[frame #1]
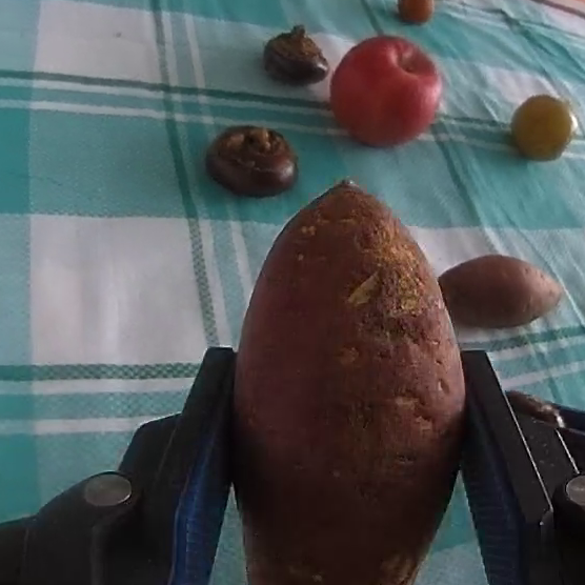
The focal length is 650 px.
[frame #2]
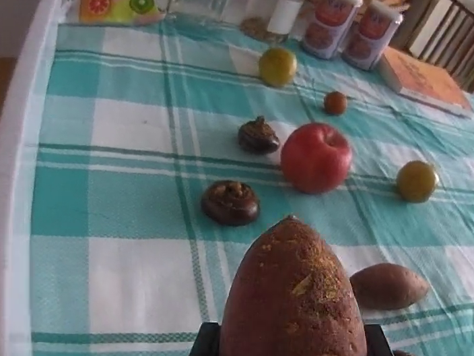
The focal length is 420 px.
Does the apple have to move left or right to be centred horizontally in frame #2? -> Left.
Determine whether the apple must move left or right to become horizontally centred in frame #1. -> Left.
